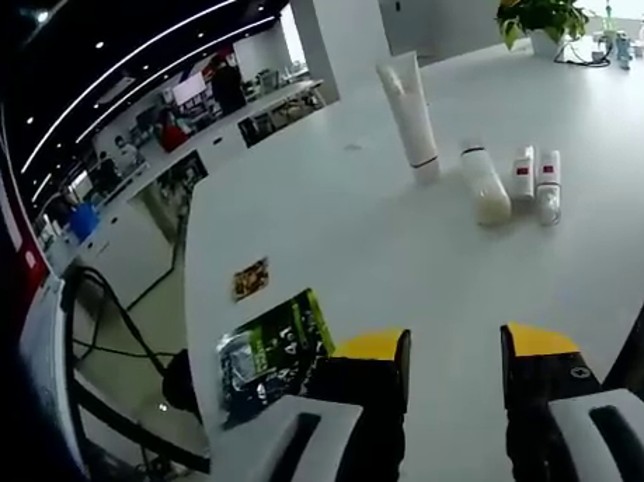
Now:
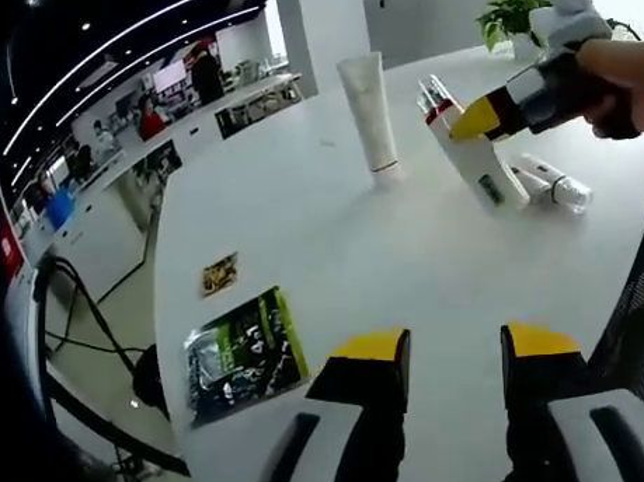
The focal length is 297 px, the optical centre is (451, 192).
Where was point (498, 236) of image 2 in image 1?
[528, 233]
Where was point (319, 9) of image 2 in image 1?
[335, 15]
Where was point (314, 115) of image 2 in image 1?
[340, 120]
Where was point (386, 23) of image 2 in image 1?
[403, 25]
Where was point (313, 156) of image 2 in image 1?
[340, 160]
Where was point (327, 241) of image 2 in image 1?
[358, 244]
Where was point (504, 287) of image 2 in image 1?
[534, 284]
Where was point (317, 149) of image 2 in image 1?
[344, 153]
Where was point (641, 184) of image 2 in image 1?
out of view
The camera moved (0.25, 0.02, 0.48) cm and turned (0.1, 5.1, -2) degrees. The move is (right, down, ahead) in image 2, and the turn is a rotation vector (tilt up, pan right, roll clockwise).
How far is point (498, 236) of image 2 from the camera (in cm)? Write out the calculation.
In image 1: (528, 233)
Lens distortion: small
Without the rotation = (528, 233) rotated by (-0.1, -5.1, 2) degrees = (499, 235)
Parallax in x = 499 - 498 = 1 px, too small to triangulate
Depth by eye: about 31.2 cm
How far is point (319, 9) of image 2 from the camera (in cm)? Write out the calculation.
In image 1: (335, 15)
Lens distortion: too large to triangulate
Depth by eye: about 216.5 cm
